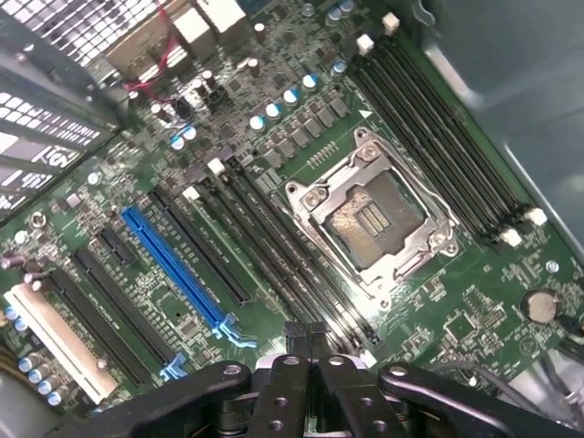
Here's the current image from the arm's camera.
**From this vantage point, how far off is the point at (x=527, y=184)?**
22.8 centimetres

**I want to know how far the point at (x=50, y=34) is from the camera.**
15.4 centimetres

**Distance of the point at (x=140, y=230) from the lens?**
21.5 centimetres

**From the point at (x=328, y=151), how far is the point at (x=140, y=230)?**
12.5 centimetres

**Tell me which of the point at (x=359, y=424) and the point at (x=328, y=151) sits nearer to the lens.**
The point at (x=359, y=424)

